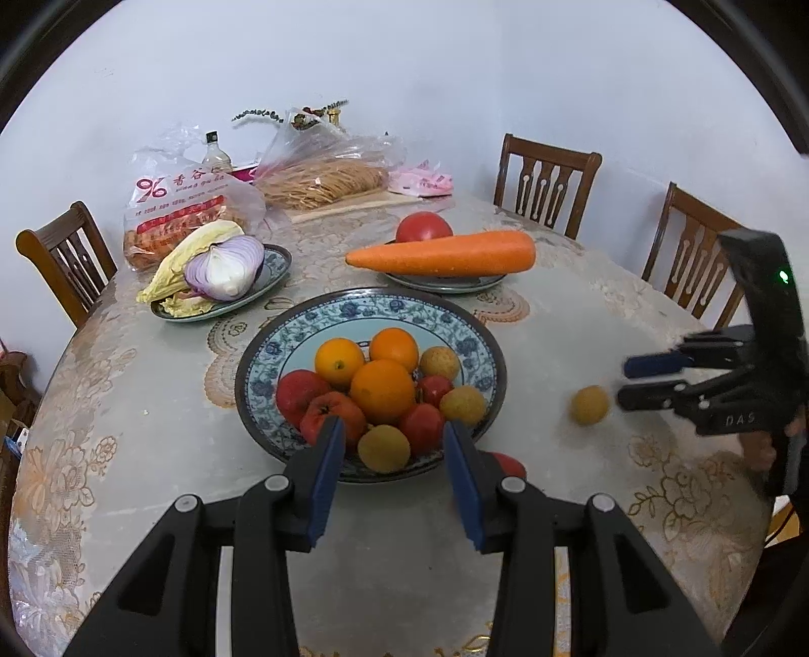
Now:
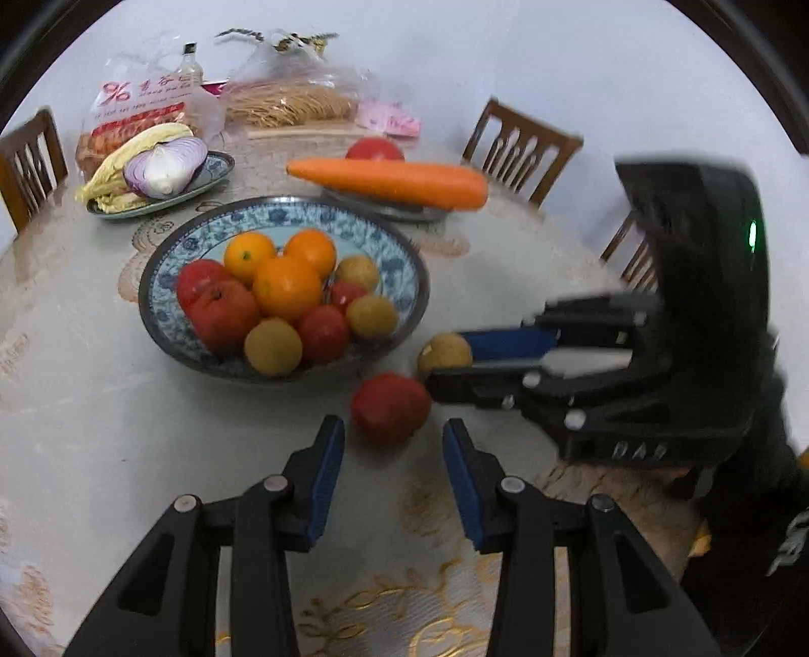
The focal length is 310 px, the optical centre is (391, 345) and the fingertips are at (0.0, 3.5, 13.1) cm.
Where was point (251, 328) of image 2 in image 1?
[361, 435]
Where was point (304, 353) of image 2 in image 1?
[412, 450]
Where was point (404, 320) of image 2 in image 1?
[489, 400]
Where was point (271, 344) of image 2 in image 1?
[383, 448]
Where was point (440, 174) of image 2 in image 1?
[489, 241]
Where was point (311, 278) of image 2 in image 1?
[404, 379]
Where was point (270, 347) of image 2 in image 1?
[382, 450]
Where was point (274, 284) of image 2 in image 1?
[373, 392]
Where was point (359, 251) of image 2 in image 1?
[434, 338]
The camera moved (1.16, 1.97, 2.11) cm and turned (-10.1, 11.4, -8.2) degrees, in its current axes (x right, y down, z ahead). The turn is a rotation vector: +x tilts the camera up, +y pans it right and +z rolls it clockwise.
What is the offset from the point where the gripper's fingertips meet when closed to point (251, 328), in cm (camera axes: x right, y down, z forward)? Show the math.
In image 1: (361, 435)
Lens distortion: too large to triangulate
Depth by eye: about 12.1 cm
Right of the camera: about -5.9 cm
Down from the camera: about -0.7 cm
From the fingertips = (right, down, depth) - fingertips = (-5.9, -0.7, 12.1) - (0.0, 3.5, 13.1) = (-5.9, -4.2, -1.0) cm
Between the fingers? no
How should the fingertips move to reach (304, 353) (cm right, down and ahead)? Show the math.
In image 1: (412, 450)
Lens distortion: too large to triangulate
Depth by eye: about 13.0 cm
Right of the camera: about -3.8 cm
Down from the camera: about 0.3 cm
From the fingertips = (right, down, depth) - fingertips = (-3.8, 0.3, 13.0) - (0.0, 3.5, 13.1) = (-3.8, -3.2, -0.1) cm
Between the fingers? no
